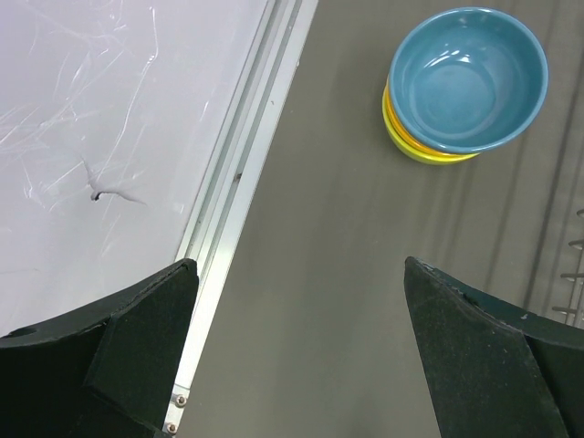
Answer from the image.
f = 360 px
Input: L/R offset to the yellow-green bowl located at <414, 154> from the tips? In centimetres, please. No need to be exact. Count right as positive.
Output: 10
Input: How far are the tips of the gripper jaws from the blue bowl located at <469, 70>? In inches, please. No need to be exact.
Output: 10
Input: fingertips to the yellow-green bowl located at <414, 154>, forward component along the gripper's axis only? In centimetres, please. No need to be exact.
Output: 17
